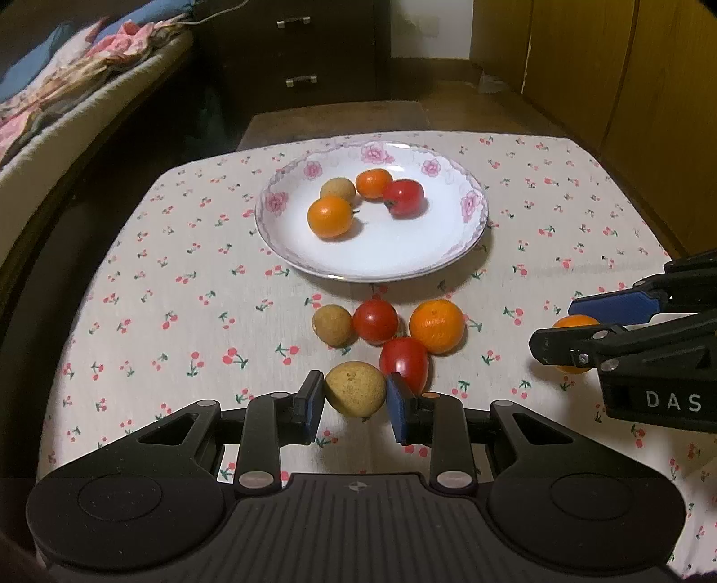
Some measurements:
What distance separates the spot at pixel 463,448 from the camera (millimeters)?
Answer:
72 mm.
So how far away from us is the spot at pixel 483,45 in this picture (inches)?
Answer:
41.0 in.
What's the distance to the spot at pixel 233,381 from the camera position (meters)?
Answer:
0.205 m.
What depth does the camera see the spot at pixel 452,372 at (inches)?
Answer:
8.1 in.
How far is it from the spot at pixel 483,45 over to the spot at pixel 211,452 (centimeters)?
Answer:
153.8 cm.
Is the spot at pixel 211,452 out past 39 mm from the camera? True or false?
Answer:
True.
